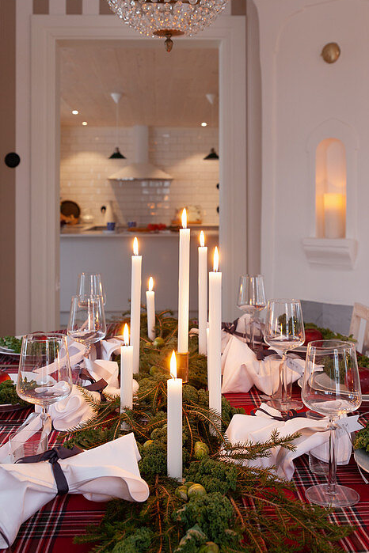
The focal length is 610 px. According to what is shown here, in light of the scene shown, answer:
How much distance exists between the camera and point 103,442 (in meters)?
1.14

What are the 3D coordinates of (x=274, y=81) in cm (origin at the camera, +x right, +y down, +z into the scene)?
(49, -106, 329)

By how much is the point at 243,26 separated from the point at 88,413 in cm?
277

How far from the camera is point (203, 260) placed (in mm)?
1601

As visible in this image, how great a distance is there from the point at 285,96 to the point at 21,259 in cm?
177

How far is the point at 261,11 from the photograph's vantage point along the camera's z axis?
10.7ft

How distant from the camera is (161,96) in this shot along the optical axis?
670cm

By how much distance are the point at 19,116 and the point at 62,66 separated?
1981 mm

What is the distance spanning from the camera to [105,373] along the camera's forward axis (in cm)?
157

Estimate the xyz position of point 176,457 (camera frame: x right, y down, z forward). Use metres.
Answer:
(-0.01, 0.28, 0.98)

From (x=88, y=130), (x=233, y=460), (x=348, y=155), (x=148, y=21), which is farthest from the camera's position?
(x=88, y=130)

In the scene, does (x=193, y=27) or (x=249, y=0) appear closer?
(x=193, y=27)

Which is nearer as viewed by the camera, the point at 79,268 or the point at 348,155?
the point at 348,155

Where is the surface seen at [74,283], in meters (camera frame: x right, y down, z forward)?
(-1.23, 0.08, 6.82)

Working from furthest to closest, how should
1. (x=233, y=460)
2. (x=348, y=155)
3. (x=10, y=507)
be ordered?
(x=348, y=155)
(x=233, y=460)
(x=10, y=507)

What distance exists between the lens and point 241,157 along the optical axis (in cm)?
352

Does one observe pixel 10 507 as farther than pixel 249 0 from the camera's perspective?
No

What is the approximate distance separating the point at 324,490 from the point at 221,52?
2.96 m

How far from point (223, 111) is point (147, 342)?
2.05 metres

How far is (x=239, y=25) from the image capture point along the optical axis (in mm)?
3451

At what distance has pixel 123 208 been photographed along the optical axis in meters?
9.46

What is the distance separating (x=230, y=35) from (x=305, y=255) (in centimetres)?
134

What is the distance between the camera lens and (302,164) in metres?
3.24
